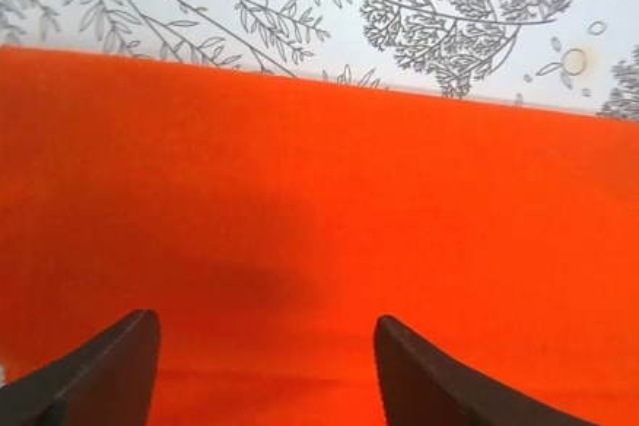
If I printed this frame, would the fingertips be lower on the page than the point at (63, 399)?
No.
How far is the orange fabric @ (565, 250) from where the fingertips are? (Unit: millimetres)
123mm.
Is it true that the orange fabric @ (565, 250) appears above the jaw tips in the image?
Yes.
